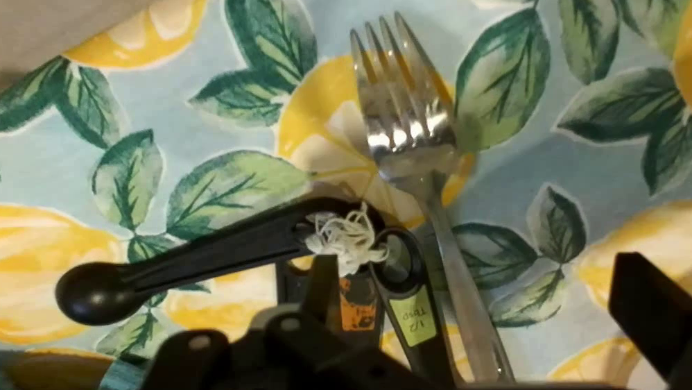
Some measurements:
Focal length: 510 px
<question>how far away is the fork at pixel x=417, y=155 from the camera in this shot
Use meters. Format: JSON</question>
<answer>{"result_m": 0.185}</answer>
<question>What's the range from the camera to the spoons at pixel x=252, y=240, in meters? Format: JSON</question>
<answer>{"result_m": 0.206}</answer>
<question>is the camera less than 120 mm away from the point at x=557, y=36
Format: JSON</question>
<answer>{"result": false}</answer>
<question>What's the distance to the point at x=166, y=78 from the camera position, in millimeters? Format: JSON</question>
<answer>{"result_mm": 189}</answer>
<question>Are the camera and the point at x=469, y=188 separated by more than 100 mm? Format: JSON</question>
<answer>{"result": true}</answer>
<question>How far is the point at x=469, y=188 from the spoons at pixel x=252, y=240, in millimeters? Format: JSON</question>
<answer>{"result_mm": 90}</answer>
